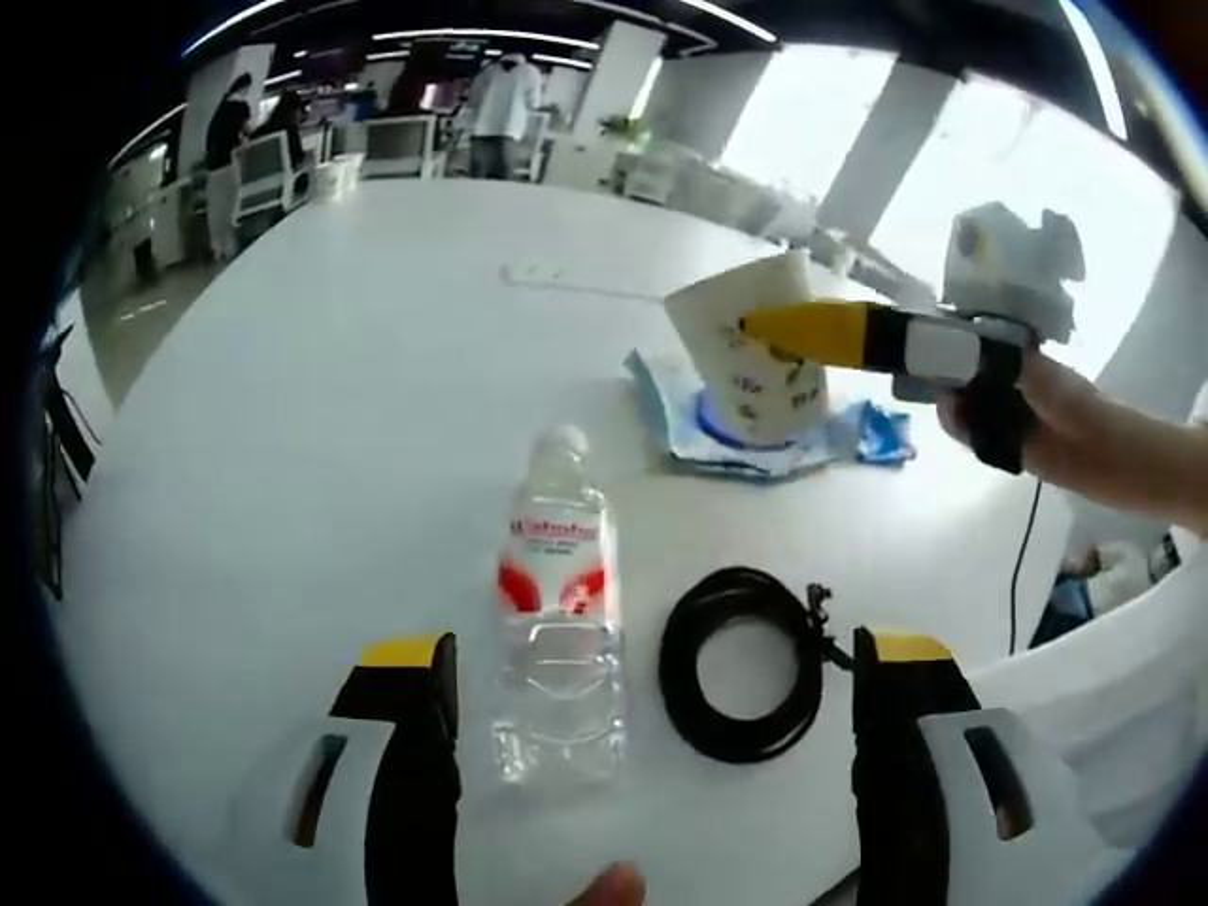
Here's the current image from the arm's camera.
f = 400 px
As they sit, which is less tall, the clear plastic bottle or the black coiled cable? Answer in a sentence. The black coiled cable is less tall.
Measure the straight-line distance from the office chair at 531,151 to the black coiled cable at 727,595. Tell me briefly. 3.053 m
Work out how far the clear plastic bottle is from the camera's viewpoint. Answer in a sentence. It's 0.121 m away.
